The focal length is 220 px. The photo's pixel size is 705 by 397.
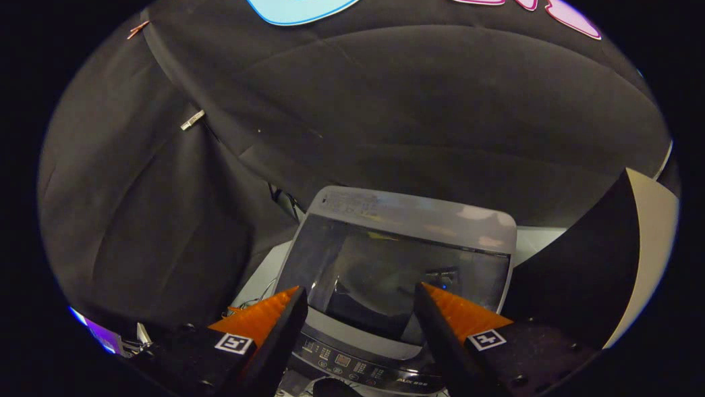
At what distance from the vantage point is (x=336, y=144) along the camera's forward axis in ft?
2.13

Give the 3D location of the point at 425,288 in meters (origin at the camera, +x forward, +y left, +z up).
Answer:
(0.133, -0.049, -0.070)

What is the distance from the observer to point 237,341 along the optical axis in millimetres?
63

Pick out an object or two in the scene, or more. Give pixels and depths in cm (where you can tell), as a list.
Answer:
- washing machine lid (396, 246): 29.6 cm
- pale panel (652, 246)

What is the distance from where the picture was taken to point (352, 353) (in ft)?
0.72

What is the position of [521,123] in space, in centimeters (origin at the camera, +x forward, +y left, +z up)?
(34.9, -36.2, 18.8)

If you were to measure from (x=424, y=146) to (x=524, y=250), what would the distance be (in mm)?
766

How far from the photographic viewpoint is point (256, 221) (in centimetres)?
112.1

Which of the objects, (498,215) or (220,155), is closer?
(498,215)

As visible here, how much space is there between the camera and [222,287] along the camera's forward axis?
976 mm

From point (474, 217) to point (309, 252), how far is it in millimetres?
272

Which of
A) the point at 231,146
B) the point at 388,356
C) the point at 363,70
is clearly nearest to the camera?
the point at 388,356

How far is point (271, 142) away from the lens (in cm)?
74.9

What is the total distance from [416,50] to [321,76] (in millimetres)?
237

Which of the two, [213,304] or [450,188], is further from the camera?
[213,304]

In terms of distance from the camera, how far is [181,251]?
721 mm

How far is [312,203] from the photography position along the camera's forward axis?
0.40 m

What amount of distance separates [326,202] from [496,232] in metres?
0.28
